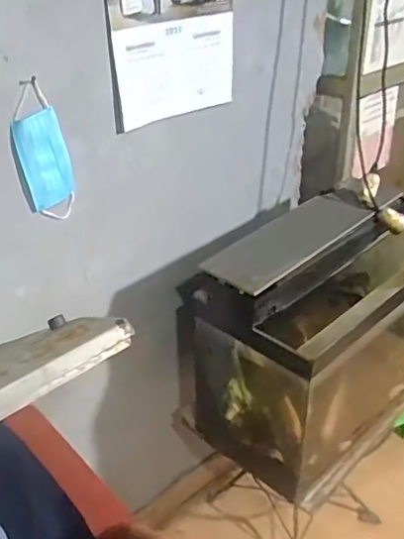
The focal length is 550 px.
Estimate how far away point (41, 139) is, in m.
0.982
